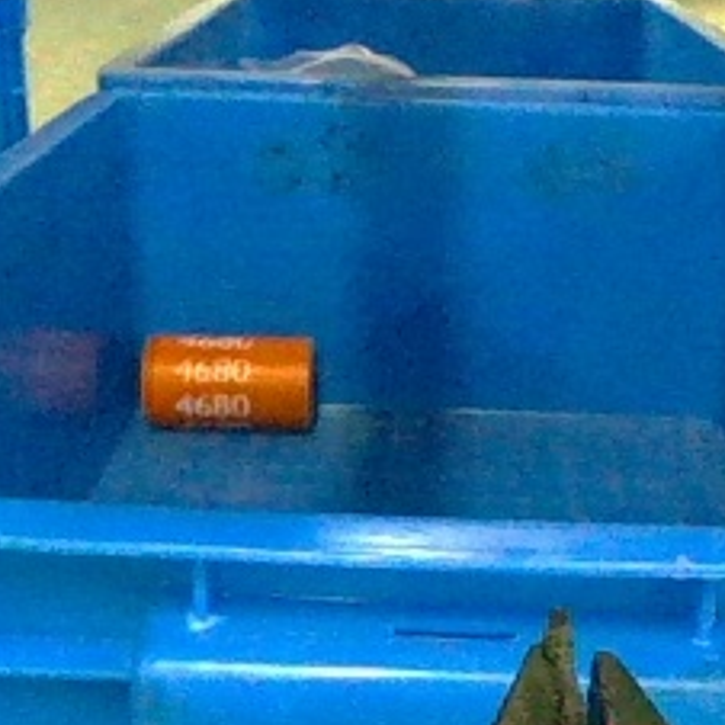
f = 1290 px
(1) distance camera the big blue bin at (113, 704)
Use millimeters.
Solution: The camera is 223mm from the big blue bin at (113, 704).
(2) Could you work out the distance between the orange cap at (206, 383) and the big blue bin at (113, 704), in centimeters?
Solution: About 38.3cm.
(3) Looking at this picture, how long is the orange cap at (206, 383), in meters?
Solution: I'd say 0.079m.
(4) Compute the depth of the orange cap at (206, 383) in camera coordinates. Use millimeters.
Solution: Looks like 599mm.
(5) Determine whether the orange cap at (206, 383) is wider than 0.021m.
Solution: yep
